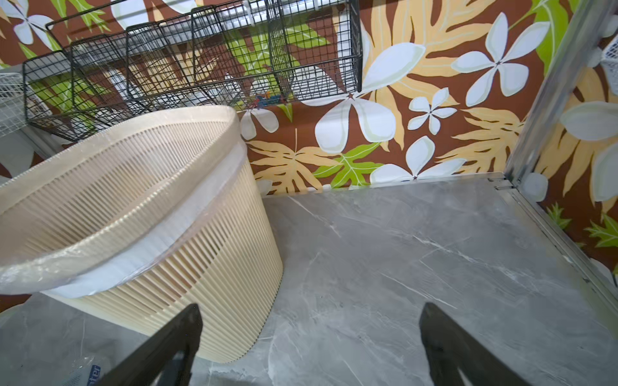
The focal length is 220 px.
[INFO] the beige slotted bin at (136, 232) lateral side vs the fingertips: left
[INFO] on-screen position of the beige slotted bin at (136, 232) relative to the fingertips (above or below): above
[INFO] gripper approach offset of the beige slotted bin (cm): 7.0
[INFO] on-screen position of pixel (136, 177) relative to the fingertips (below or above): above
